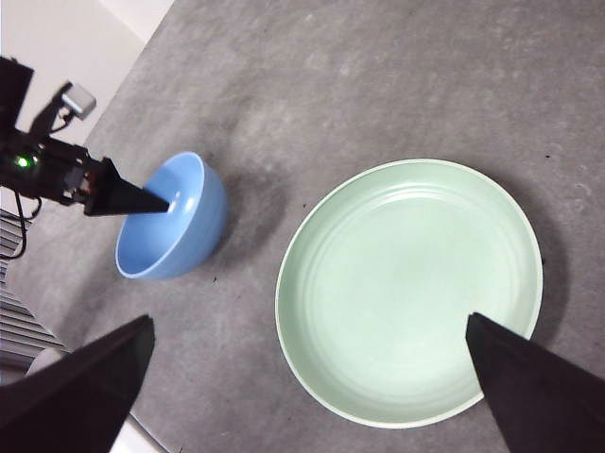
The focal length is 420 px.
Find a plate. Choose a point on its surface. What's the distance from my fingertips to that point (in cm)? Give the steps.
Where the fingertips would meet: at (313, 327), depth ~ 12.3 cm
Plate: at (411, 293), depth ~ 31.9 cm
Ahead = object depth - fingertip depth = 31.9 - 12.3 = 19.6 cm
Right of the fingertips ~ 7.5 cm
Down from the fingertips ~ 2.1 cm
Total distance = sqrt(ahead**2 + right**2 + down**2) = sqrt(19.6**2 + 7.5**2 + 2.1**2) = 21.1 cm
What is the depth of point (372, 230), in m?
0.36
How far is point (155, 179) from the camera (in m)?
0.48
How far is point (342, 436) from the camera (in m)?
0.31
